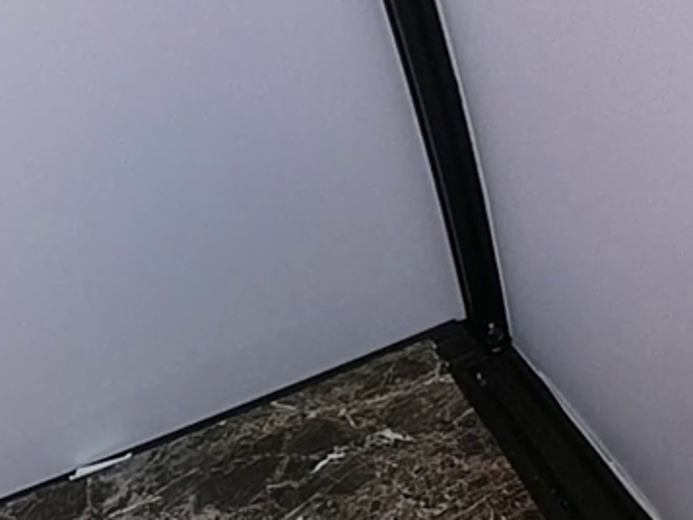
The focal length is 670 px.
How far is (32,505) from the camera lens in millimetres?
512

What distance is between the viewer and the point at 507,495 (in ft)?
1.296

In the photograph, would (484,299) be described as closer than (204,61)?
No

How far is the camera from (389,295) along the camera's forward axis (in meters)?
0.578

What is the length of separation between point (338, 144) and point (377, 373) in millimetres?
187

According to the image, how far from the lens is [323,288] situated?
0.559 meters

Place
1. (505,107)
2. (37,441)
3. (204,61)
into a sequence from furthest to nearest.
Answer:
(37,441)
(204,61)
(505,107)

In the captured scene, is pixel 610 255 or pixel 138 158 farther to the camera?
pixel 138 158

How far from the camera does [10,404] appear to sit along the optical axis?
52.3cm

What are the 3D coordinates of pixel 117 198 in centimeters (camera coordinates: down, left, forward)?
(-4.9, 17.3, 48.5)

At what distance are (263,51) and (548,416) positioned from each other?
0.334 meters

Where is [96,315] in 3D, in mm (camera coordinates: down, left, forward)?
(43, 204, 515)

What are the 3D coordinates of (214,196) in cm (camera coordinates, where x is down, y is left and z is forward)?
(-4.9, 10.1, 50.4)

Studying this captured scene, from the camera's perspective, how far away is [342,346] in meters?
0.586

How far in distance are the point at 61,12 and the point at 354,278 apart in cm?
31.6

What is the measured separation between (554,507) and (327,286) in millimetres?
266

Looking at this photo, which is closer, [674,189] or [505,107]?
[674,189]

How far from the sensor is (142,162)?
1.572ft

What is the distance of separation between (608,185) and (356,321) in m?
0.299

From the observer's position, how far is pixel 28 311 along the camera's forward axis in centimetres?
49.7

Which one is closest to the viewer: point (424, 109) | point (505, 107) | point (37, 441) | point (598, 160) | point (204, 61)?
point (598, 160)

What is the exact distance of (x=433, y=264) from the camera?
579 mm

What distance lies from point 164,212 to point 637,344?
1.144 ft
